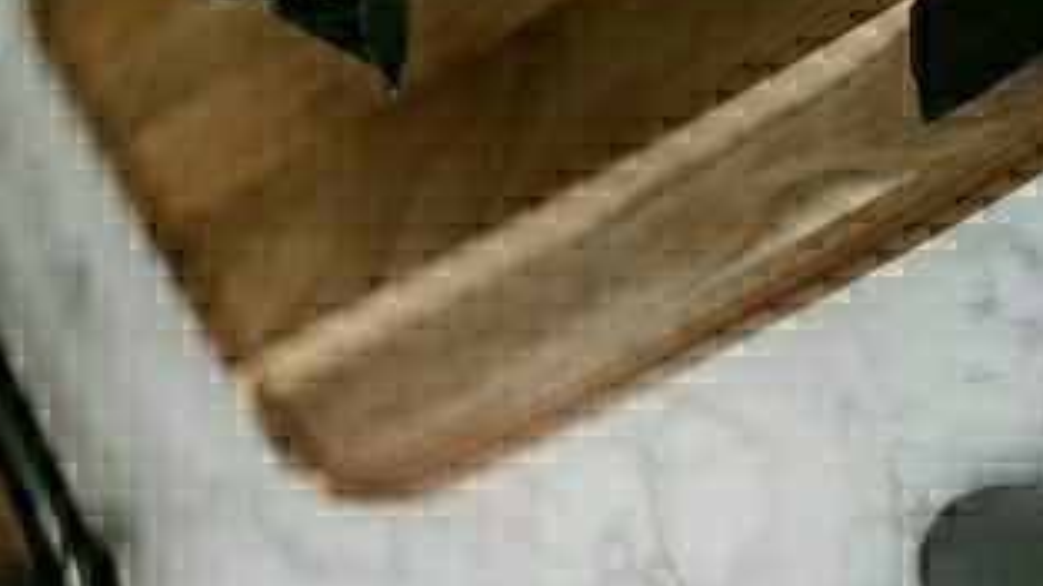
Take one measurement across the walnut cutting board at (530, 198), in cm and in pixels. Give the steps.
Actual size ≈ 36.0 cm
Endpoints: (134, 198), (994, 198)
Size in pixels = 994 - 134 = 860 px
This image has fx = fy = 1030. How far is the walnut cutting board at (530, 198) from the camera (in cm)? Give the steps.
Distance = focal length · actual size / size in pixels = 1030 · 36.0 / 860 = 43.1 cm
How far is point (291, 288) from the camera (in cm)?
43.9
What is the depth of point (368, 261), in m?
0.436
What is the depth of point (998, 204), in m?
0.424
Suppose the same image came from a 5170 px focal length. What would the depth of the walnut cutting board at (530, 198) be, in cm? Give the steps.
Distance = focal length · actual size / size in pixels = 5170 · 36.0 / 860 = 216.4 cm
